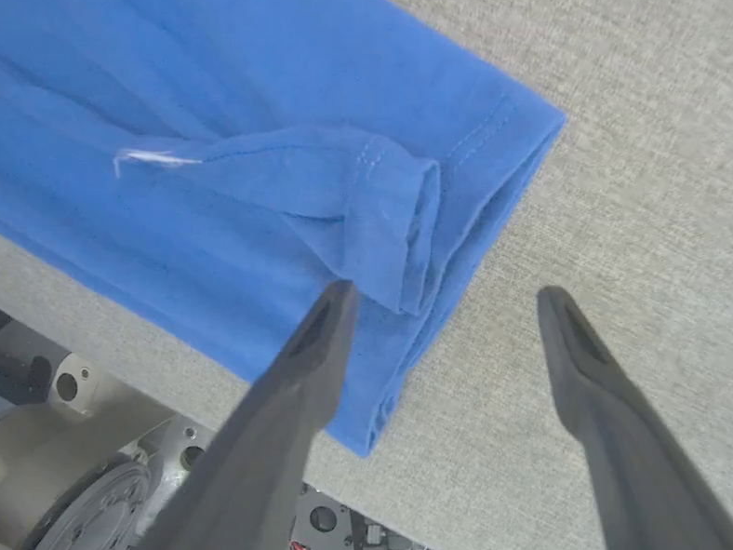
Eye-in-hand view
- How far does the camera sit from the spot at pixel (262,25)?
- 137 mm
- How far does the camera sit from the spot at pixel (226,264)?
- 159 mm
- How far does the camera sit from the spot at pixel (239,487)?
- 67 mm
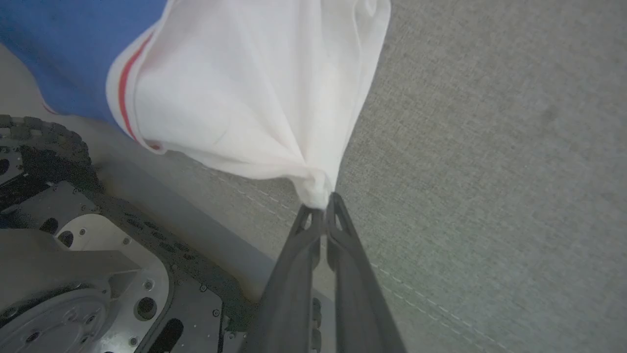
- How far does the camera sit from the spot at pixel (93,339)?
- 250 mm
- How far does the camera sit from the spot at pixel (498,223)?
- 99 mm
- How far does the camera sit from the spot at pixel (526,187)?
- 98 mm
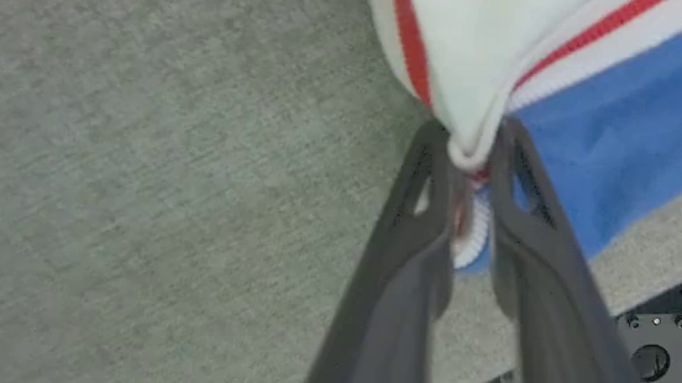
- How far does the camera sit from the spot at pixel (143,226)?
- 127 mm
- How far does the camera sit from the spot at pixel (513,177)?
- 91 mm
- How far does the camera sit from the spot at pixel (93,142)?
- 120 mm
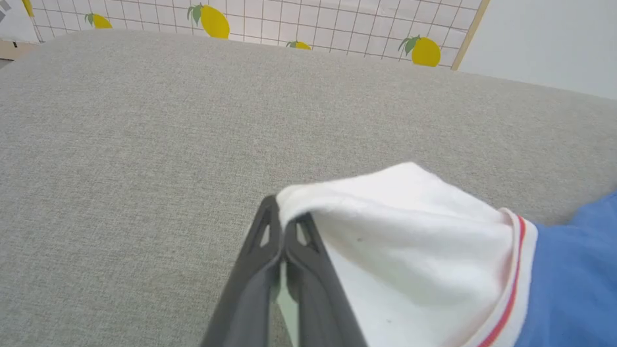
- How far does the camera sit from the spot at pixel (0,169)?
- 199 mm
- How far does the camera sit from the spot at pixel (503,145)?
- 307 mm
- How far does the camera sit from the spot at pixel (19,293)?
- 147 mm
